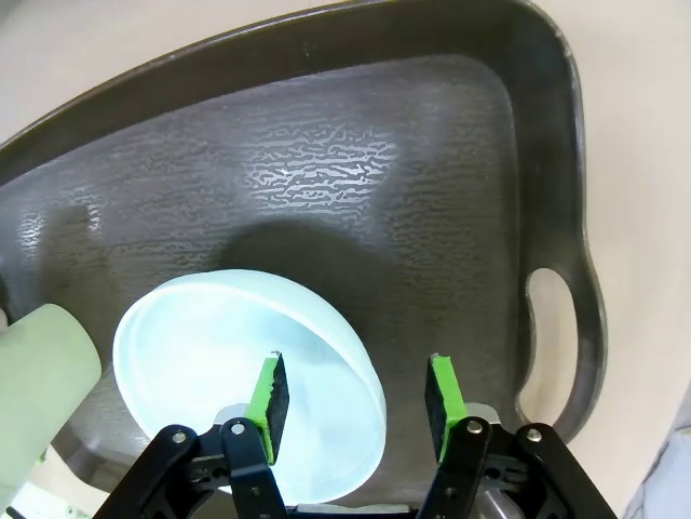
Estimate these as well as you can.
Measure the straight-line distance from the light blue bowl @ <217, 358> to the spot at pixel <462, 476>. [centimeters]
12.8

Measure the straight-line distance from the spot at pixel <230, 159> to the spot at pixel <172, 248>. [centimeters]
5.9

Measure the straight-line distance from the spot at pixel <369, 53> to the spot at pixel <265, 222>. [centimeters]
8.2

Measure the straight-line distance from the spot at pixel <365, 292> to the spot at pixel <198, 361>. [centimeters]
8.5

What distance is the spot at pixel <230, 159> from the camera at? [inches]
6.2

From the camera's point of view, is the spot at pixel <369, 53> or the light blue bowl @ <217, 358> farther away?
light blue bowl @ <217, 358>

